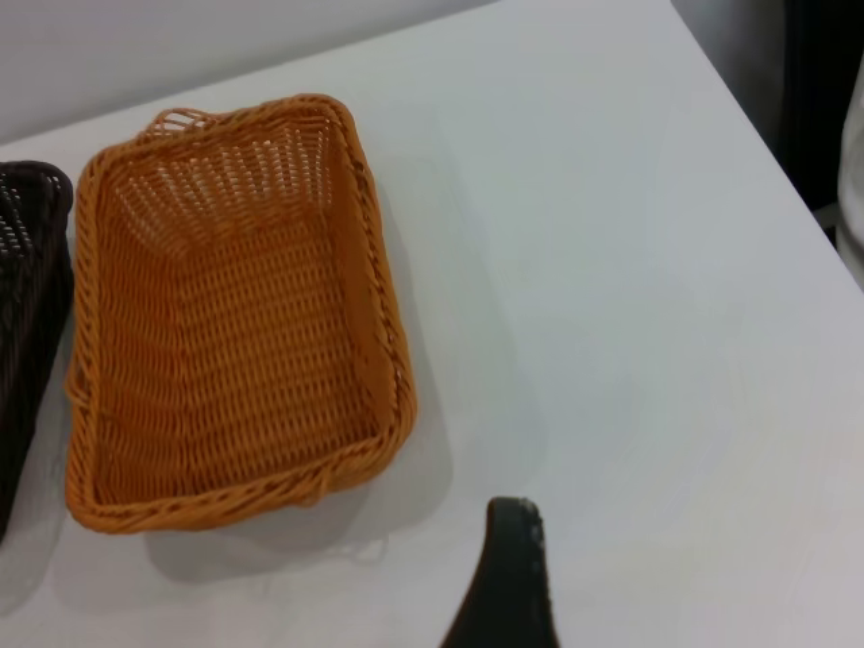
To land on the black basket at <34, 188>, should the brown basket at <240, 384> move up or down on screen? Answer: Up
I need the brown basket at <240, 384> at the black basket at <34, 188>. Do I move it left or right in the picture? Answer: Left
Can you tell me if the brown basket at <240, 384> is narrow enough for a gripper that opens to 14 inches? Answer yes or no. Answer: Yes
